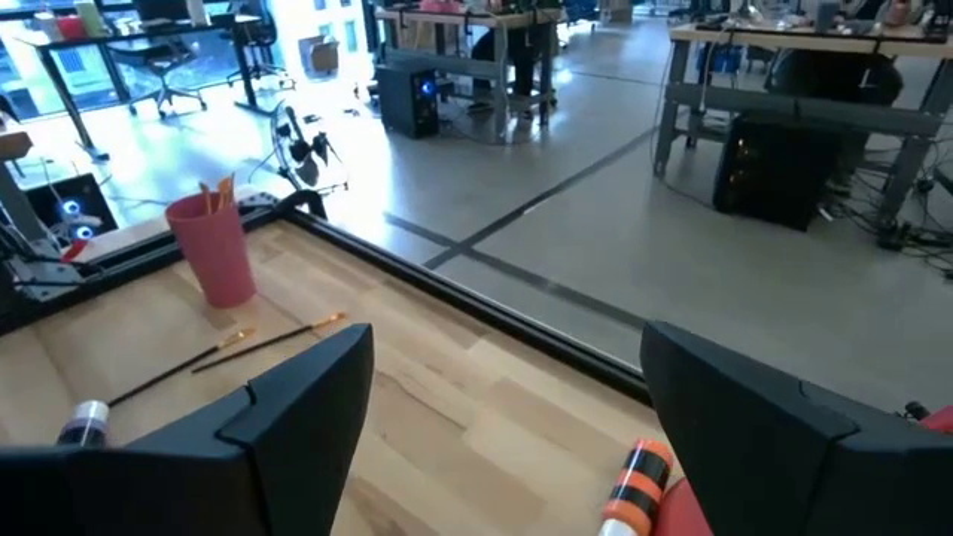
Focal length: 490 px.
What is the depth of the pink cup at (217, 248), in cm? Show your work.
Physical span ≈ 14.3 cm
Edge pixels: (192, 195), (244, 303)
Span in pixels = √((244 - 192)² + (303 - 195)²) = 120 px
Depth = focal length · physical span / span in pixels = 490 · 14.3 / 120 = 58.4 cm
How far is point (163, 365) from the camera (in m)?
0.524
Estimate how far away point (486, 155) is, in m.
3.333
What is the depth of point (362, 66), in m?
5.100
